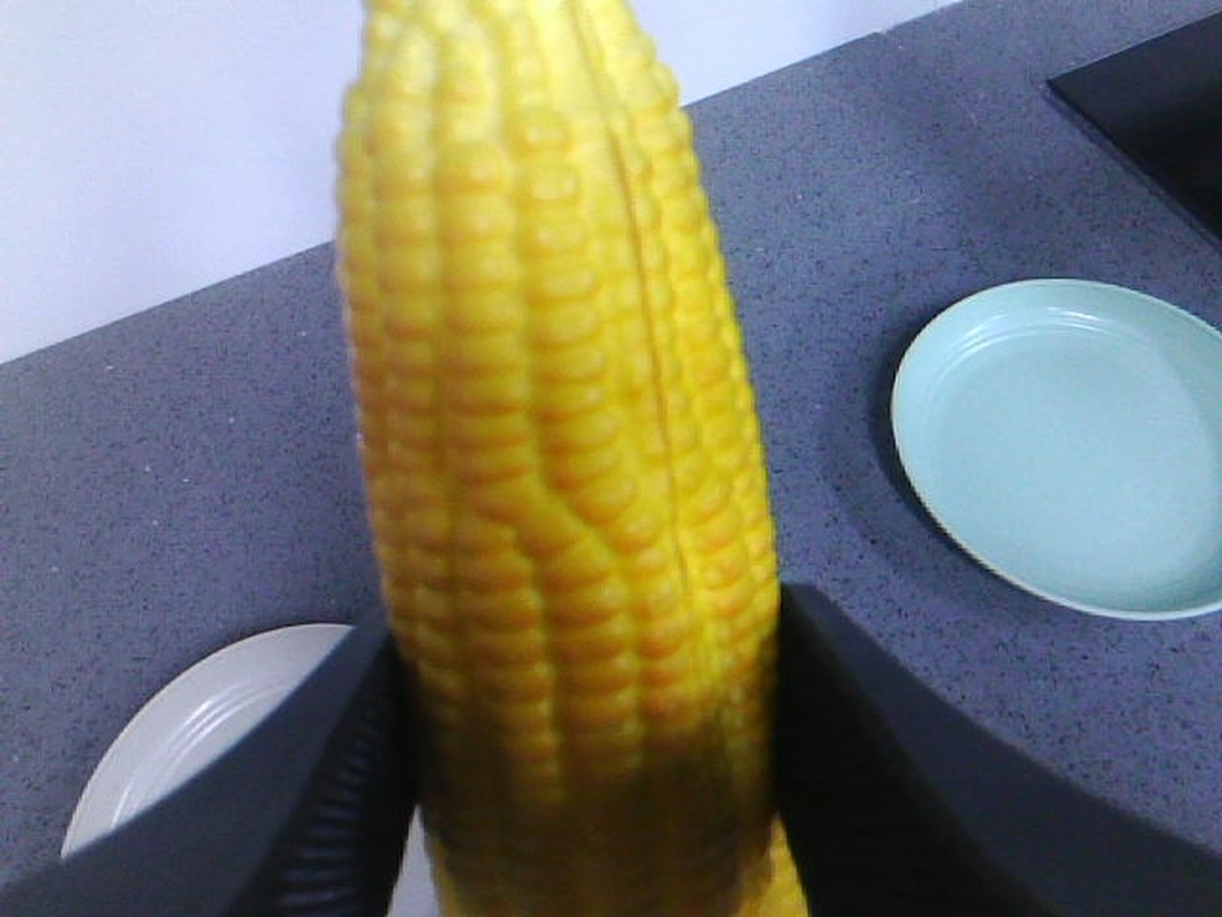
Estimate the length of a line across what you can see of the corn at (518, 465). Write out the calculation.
Actual size ≈ 4.1 cm
Edge pixels: (366, 485), (756, 435)
Apparent size = √((756 − 366)² + (485 − 435)²) = 393 px
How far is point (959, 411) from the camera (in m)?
0.502
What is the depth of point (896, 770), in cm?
7.7
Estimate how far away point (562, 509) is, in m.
0.088
